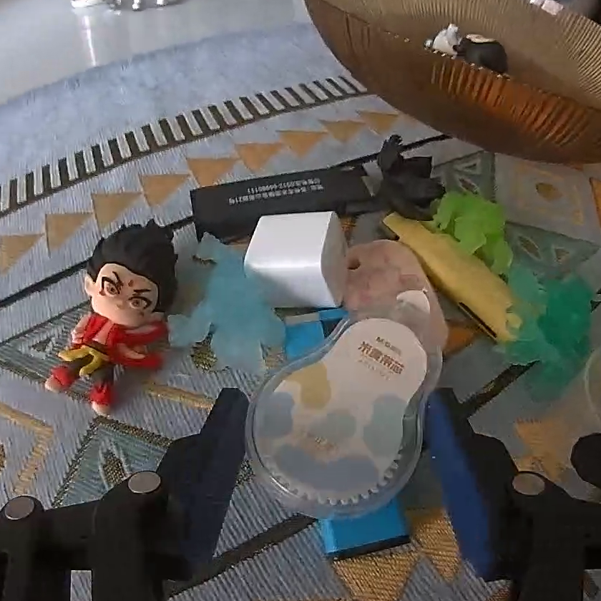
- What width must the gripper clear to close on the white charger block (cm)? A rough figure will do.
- ~3 cm
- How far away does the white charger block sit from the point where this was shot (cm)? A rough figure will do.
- ~14 cm
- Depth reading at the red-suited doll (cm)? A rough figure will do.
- ~13 cm
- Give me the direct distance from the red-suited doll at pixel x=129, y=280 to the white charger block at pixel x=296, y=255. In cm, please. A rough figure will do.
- ~6 cm
